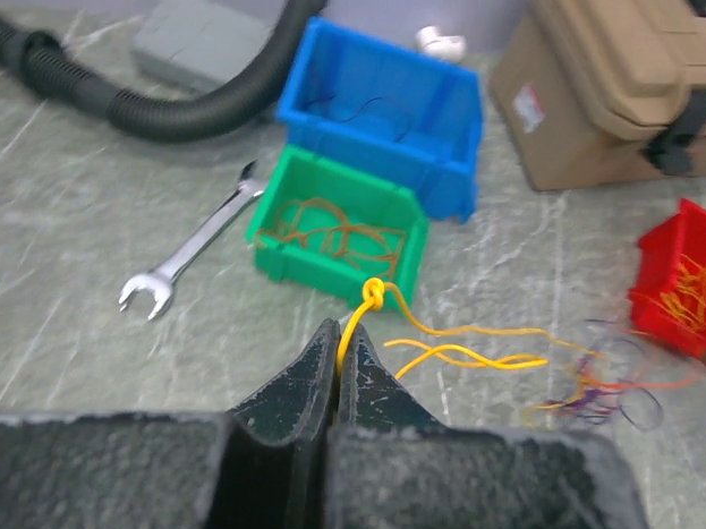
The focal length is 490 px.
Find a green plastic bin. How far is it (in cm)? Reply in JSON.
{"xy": [313, 179], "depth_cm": 52.7}
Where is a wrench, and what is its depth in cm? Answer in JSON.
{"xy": [156, 281], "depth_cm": 48.6}
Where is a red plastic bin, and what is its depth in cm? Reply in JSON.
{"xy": [694, 239], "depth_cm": 65.7}
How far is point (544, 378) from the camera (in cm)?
55.7
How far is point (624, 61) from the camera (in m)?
0.489
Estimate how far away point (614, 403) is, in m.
0.565
